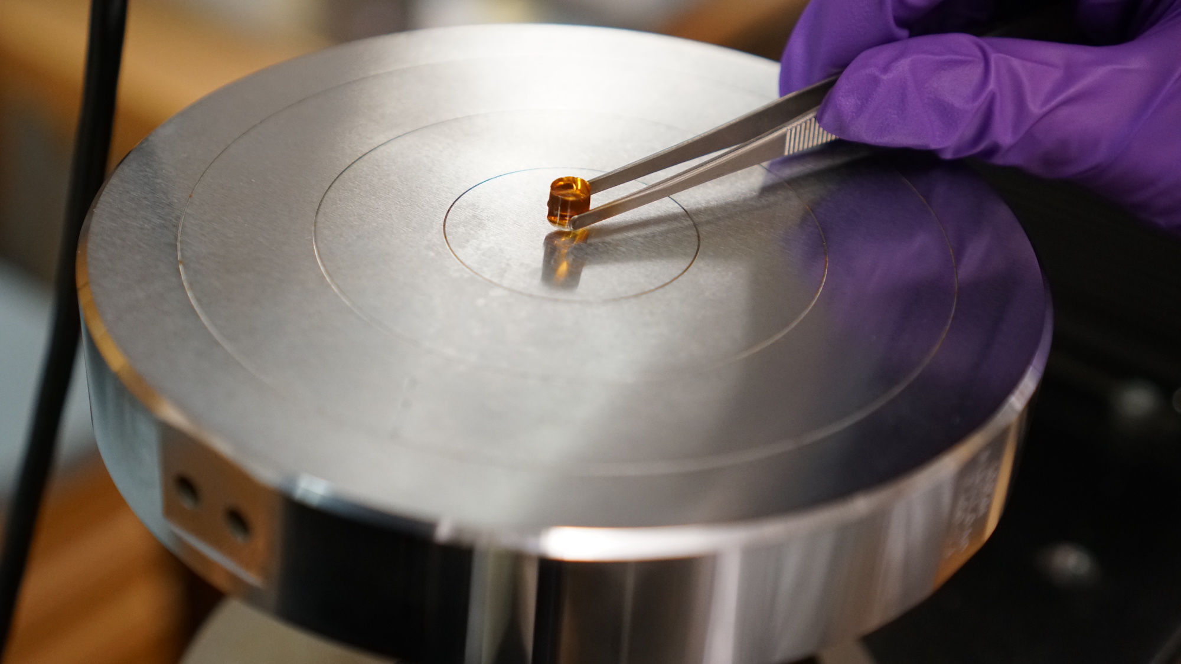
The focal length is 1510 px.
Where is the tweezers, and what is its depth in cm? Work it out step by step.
Location: (741, 154)
Edge pixels: (567, 227), (834, 83)
Size in the image = sqrt((834 - 567)^2 + (227 - 83)^2) = 303 px
Physical size: about 6.0 cm
Distance from the camera = focal length * physical size / size in the image = 1510 * 6.0 / 303 = 29.9 cm
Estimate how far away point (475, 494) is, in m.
0.225
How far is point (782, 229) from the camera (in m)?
0.287
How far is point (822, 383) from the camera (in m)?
0.249
